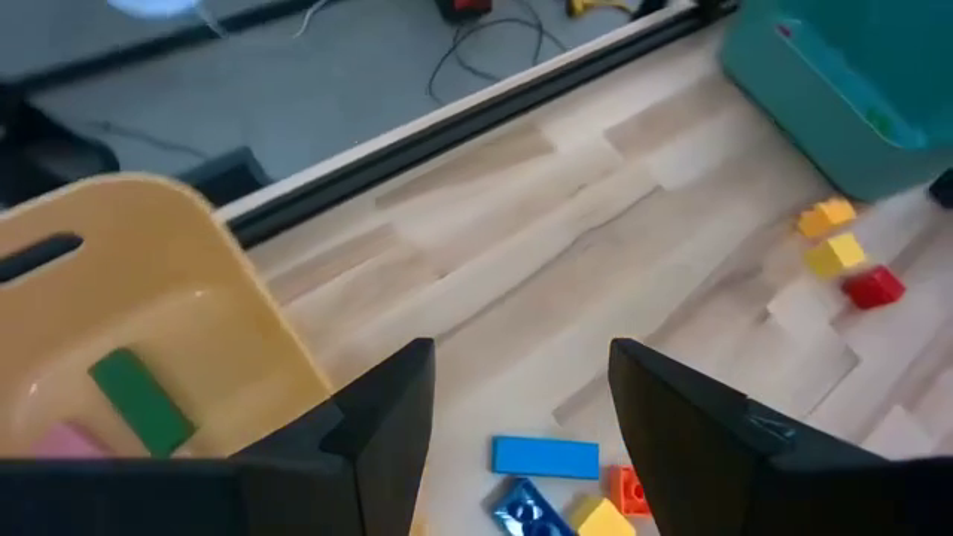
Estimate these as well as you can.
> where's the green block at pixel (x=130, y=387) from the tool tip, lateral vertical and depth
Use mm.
left 235 mm / down 118 mm / forward 165 mm
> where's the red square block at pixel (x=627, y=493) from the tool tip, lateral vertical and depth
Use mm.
right 90 mm / down 200 mm / forward 162 mm
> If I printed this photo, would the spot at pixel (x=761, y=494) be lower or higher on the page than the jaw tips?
lower
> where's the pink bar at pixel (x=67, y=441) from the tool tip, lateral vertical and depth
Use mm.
left 262 mm / down 140 mm / forward 141 mm
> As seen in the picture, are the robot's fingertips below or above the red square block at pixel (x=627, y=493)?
above
